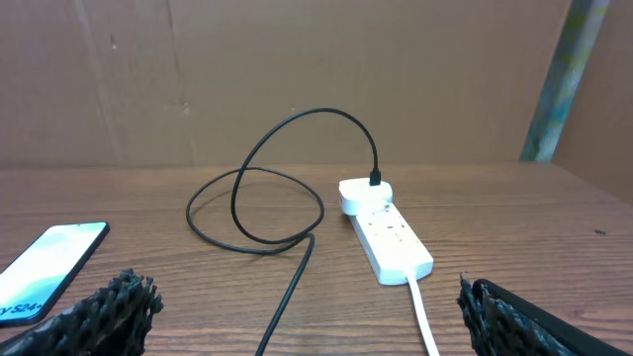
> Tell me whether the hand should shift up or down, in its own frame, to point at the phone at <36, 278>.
Down
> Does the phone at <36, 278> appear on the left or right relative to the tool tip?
Left
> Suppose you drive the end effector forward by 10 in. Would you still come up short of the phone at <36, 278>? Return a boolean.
False
